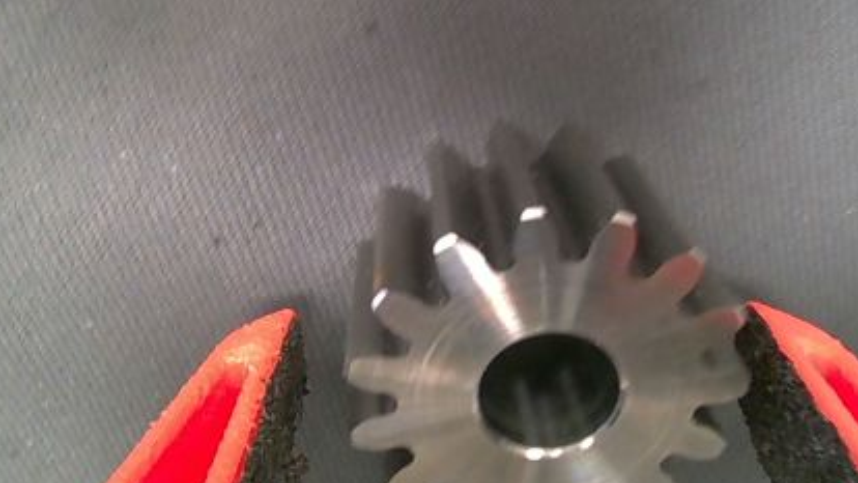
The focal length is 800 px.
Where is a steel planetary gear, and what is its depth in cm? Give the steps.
Location: (537, 353)
Opposite edges: (387, 451), (672, 233)
Apparent size = √((672 − 387)² + (451 − 233)²) = 359 px
Physical size ≈ 3.8 cm
Distance = focal length × physical size ÷ apparent size = 800 × 3.8 ÷ 359 = 8.5 cm
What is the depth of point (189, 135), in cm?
9.4
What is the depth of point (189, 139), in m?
0.09
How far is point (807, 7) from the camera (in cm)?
9.4
